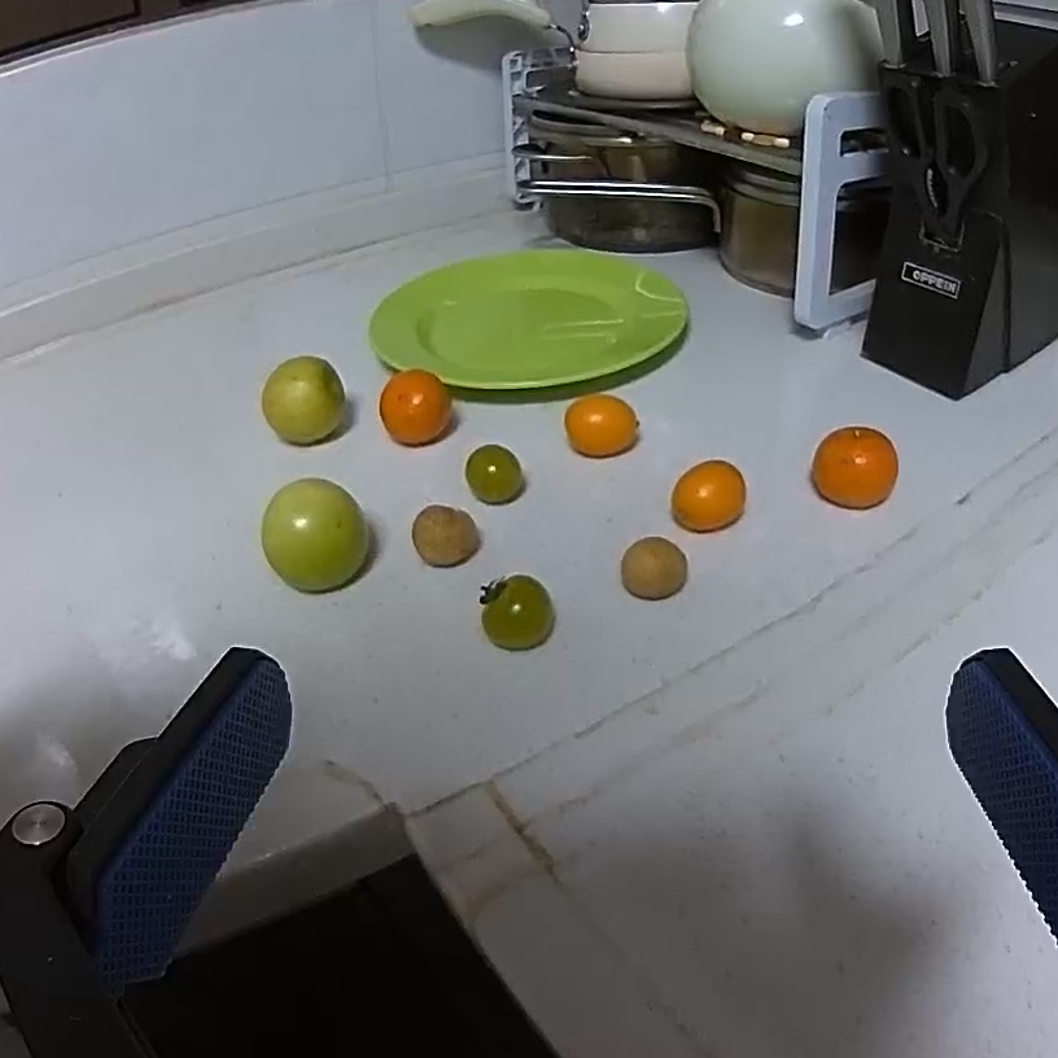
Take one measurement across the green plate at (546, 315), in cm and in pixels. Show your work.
Physical span ≈ 21.9 cm
Opposite edges: (370, 340), (685, 301)
Apparent span = √((685 − 370)² + (340 − 301)²) = 317 px
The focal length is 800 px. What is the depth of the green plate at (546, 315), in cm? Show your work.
Depth = focal length × physical span ÷ apparent span = 800 × 21.9 ÷ 317 = 55.3 cm
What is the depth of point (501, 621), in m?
0.306
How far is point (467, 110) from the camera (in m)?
0.758
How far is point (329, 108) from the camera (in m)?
0.674
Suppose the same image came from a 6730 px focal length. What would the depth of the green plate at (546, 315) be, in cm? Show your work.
Depth = focal length × physical span ÷ apparent span = 6730 × 21.9 ÷ 317 = 464.9 cm
